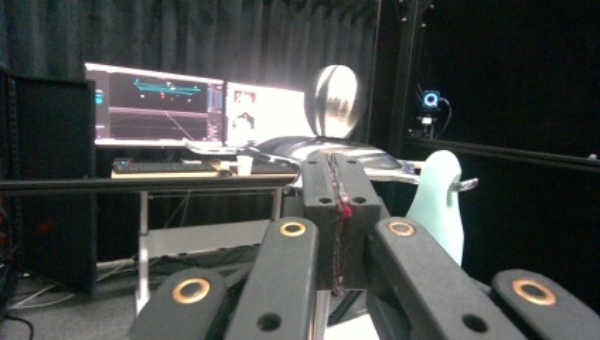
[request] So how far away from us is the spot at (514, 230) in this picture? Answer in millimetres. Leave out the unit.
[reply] 1113
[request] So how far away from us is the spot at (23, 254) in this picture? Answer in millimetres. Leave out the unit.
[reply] 1553
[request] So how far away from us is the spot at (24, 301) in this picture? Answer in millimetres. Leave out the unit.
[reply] 1492
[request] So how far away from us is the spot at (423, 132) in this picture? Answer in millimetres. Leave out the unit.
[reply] 1440
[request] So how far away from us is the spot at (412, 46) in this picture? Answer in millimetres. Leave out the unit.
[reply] 1443
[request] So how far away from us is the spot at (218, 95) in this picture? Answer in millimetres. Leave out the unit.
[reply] 1542
